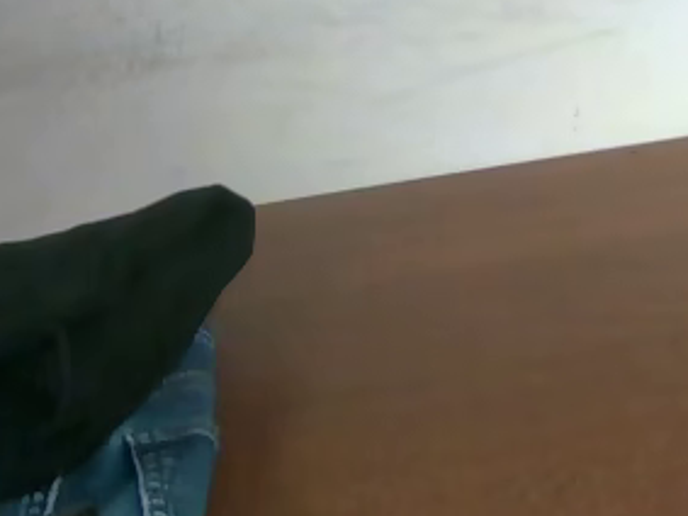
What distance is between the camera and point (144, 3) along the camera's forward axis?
581mm

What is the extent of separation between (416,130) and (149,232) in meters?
0.269

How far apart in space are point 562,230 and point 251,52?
0.851 feet

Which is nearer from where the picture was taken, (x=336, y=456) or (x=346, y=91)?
(x=336, y=456)

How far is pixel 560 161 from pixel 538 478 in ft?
1.110

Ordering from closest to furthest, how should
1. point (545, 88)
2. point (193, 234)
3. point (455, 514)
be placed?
point (455, 514) → point (193, 234) → point (545, 88)

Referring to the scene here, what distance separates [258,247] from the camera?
578 mm

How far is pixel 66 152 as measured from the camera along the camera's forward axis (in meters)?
0.636

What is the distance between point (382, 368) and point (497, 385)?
6.4 centimetres

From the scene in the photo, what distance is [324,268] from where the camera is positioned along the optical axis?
0.529m

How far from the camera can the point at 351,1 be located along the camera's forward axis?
0.572m

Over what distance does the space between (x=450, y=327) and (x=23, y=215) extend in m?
0.382

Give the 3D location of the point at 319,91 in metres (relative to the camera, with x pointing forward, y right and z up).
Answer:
(0.604, -0.016, 0.124)

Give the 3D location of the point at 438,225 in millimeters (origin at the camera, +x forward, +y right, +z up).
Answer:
(553, 68, 23)

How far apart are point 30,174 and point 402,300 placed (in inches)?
12.92

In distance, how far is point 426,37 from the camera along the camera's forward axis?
1.904 feet

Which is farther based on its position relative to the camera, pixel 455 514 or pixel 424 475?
pixel 424 475

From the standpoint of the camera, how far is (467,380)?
39.5 cm

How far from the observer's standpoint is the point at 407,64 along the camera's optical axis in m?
0.590

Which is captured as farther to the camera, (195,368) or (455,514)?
(195,368)

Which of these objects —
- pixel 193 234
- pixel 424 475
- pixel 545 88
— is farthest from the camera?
pixel 545 88

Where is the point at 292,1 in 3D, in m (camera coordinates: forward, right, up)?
(0.574, -0.033, 0.181)

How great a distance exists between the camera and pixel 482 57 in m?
0.585
